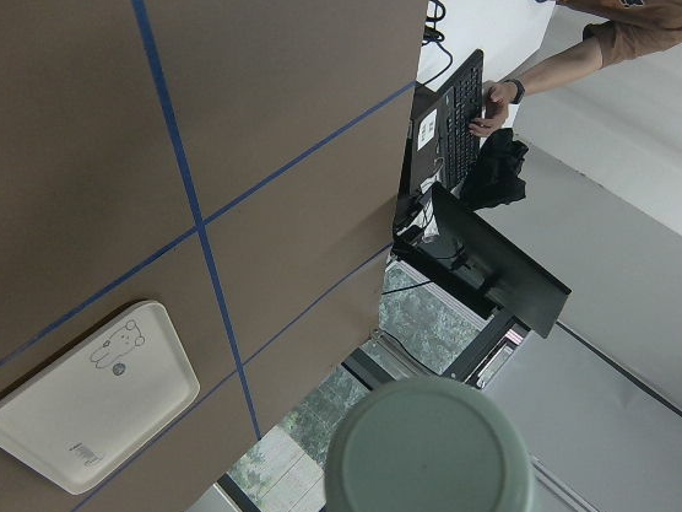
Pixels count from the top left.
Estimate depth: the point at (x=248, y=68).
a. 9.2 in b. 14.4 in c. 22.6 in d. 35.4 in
c.
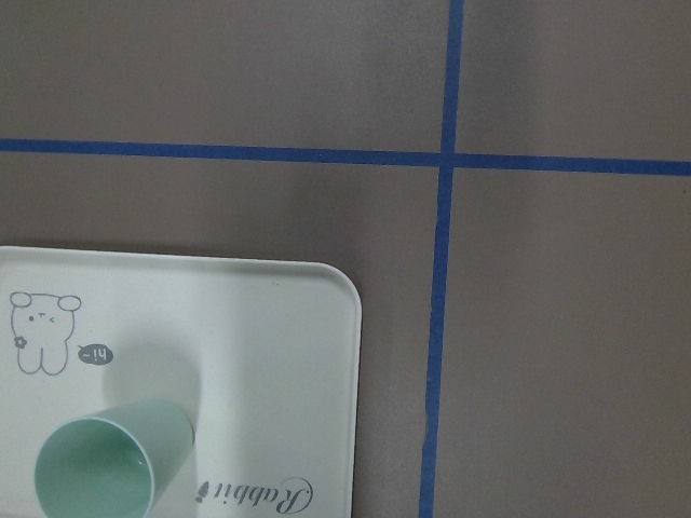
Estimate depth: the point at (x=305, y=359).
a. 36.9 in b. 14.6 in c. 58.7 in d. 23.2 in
b.
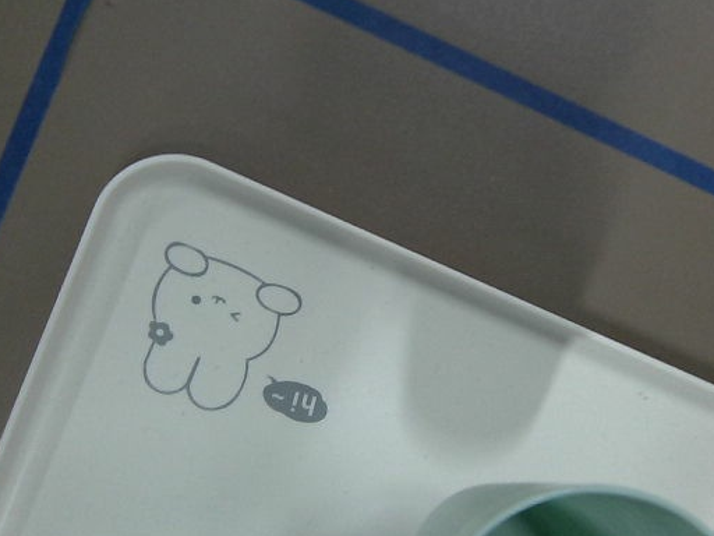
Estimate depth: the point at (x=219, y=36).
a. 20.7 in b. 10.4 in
b.
